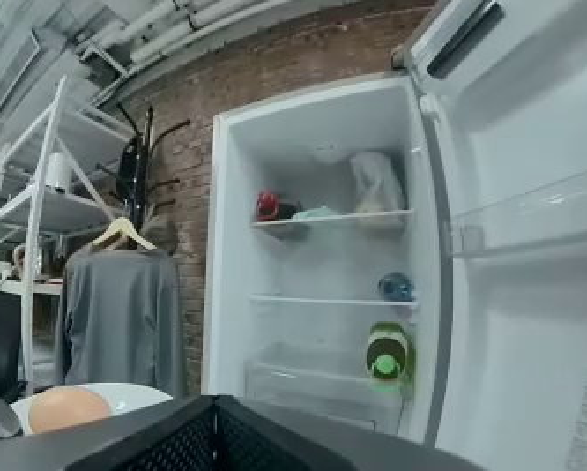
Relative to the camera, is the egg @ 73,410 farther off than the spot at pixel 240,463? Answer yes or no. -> yes
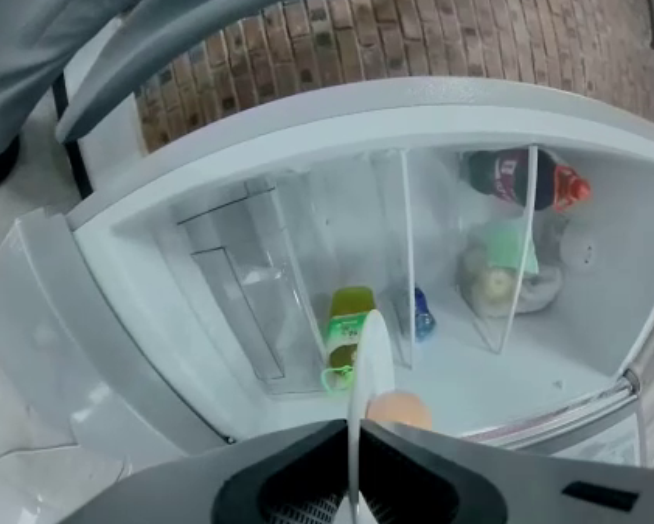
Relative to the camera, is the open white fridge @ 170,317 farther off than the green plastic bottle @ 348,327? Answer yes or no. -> no
